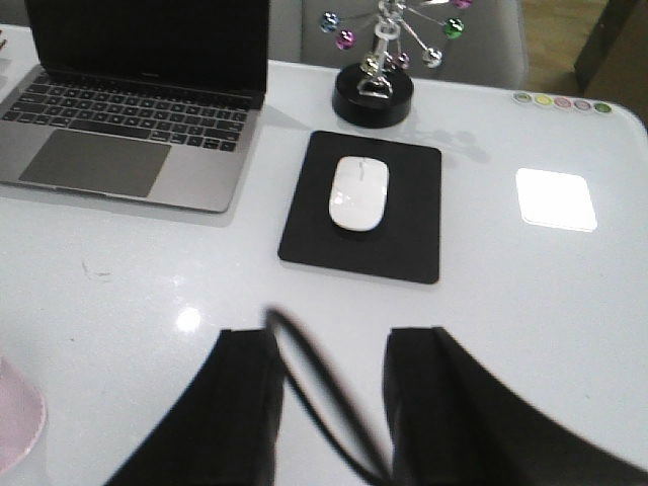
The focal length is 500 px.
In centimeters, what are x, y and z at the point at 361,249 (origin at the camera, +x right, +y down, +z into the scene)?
(4.2, 1.9, 51.0)

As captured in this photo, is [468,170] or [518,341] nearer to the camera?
[518,341]

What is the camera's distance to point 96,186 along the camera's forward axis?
527mm

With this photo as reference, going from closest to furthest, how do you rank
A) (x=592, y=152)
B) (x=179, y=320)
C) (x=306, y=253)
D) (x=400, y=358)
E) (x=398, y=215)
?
1. (x=400, y=358)
2. (x=179, y=320)
3. (x=306, y=253)
4. (x=398, y=215)
5. (x=592, y=152)

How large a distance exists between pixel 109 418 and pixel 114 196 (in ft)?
0.757

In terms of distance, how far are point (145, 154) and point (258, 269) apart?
19.9 centimetres

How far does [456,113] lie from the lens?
670mm

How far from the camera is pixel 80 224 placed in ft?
1.660

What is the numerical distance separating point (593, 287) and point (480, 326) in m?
0.135

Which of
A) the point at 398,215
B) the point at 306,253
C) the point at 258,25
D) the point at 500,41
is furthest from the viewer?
the point at 500,41

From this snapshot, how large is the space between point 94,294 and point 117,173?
146 millimetres

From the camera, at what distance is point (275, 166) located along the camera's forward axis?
1.908 ft

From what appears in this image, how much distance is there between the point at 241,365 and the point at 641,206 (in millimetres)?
625

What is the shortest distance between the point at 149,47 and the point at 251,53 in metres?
0.129

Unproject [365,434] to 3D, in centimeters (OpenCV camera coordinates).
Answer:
(3.5, 16.1, 39.6)

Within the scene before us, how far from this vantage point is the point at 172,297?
1.513ft

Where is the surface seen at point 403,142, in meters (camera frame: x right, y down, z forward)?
(0.104, -0.112, 0.628)

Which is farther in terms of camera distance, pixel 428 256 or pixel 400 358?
pixel 428 256

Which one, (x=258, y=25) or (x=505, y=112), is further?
(x=505, y=112)

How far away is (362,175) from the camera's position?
54.7 cm

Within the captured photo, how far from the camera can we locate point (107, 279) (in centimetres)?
46.7

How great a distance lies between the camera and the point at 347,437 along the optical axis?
1.290ft

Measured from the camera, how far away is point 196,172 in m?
0.551
